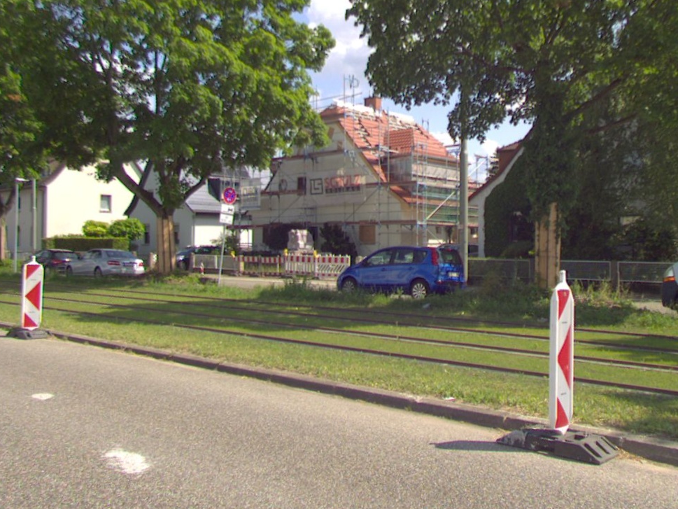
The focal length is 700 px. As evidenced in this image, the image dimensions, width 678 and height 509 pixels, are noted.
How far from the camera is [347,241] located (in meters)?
39.7

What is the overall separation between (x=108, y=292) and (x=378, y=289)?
10.1m

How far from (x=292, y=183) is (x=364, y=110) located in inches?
256

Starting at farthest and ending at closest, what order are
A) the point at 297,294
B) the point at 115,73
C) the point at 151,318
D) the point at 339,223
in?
the point at 339,223
the point at 115,73
the point at 297,294
the point at 151,318

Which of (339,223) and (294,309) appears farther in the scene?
(339,223)

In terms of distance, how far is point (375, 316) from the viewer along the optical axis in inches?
614

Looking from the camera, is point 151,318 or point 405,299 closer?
point 151,318

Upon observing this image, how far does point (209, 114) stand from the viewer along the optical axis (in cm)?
2335

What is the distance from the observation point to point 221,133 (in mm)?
28563

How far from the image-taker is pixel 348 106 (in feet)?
141

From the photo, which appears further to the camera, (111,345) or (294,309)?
(294,309)

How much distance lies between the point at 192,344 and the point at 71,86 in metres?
18.9

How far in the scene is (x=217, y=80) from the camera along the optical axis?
98.2 ft

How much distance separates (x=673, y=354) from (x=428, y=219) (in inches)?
1152

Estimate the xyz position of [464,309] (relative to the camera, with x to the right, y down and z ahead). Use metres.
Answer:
(2.85, 1.19, 15.66)

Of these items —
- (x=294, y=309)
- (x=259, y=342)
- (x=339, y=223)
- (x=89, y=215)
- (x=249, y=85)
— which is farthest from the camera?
(x=89, y=215)

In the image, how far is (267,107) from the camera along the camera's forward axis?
2567cm

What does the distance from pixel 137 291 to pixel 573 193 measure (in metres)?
15.4

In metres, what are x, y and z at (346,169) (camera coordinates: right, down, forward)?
(0.47, -4.73, 39.85)

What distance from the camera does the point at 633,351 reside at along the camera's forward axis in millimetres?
9906

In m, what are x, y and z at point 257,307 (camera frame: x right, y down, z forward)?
(-2.09, 1.32, 18.43)

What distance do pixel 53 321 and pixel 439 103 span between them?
11.1m

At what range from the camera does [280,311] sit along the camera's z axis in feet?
55.2
